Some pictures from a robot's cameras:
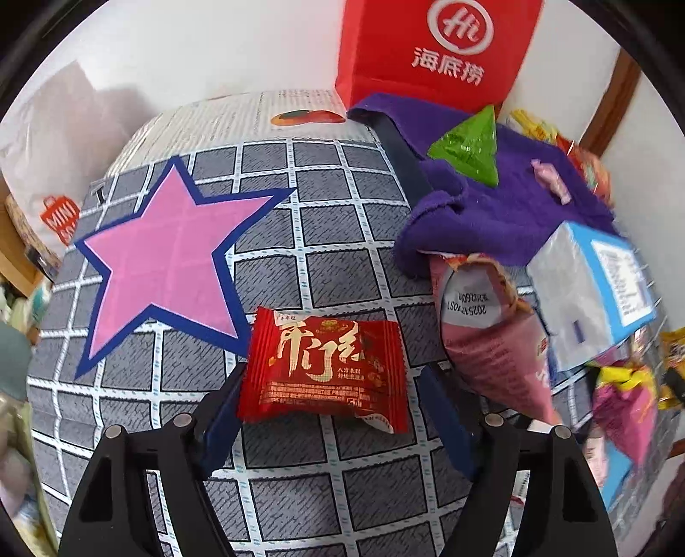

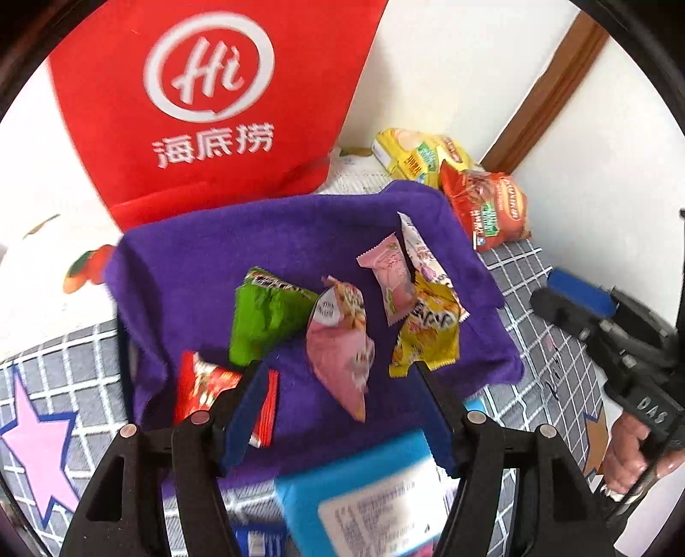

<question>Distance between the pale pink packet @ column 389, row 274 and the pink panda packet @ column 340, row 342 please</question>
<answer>~3.5 inches</answer>
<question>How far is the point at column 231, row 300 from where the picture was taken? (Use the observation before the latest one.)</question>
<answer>~5.2 inches</answer>
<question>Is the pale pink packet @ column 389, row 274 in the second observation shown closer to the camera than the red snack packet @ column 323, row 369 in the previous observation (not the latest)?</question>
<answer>Nope</answer>
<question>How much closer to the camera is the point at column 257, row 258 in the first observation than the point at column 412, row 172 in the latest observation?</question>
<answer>5.7 inches</answer>
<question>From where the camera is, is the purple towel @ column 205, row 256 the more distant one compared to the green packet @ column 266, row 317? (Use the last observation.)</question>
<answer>Yep</answer>
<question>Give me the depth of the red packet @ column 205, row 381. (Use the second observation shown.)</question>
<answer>~6.0 inches</answer>
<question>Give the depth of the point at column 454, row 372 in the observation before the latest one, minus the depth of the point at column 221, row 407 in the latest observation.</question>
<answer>1.8 inches</answer>
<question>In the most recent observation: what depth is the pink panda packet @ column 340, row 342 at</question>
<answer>~6.3 inches</answer>
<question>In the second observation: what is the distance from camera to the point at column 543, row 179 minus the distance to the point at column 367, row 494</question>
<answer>~11.2 inches</answer>
